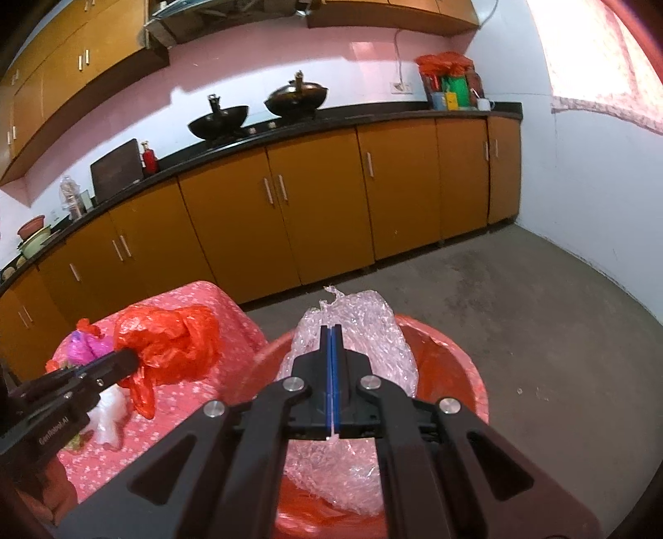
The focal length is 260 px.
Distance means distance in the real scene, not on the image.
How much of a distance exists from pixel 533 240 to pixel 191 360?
1.781m

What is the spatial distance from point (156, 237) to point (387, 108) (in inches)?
60.59

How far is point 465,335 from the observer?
2.724ft

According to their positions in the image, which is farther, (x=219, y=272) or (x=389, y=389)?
(x=219, y=272)

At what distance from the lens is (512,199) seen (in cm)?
130.1

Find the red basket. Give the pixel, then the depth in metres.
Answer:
[452,357], 0.249 metres

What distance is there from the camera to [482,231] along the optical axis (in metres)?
1.437

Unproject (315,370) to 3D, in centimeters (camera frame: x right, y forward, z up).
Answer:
(-0.5, 8.4, -3.5)

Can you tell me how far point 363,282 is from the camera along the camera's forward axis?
1235mm

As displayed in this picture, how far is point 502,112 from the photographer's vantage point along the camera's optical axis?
1.002 meters

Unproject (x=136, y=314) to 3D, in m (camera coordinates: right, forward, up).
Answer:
(-0.136, 0.138, -0.031)

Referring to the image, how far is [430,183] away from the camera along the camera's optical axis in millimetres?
1123

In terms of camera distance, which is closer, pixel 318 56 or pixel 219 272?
pixel 219 272

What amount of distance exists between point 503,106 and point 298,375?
6.197 ft

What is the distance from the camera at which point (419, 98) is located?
140.4 centimetres

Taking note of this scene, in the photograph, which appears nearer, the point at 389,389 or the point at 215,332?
the point at 389,389

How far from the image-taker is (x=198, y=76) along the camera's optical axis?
3.346 feet

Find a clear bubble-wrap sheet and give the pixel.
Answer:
(373,328)

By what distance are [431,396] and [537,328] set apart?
81.0 centimetres
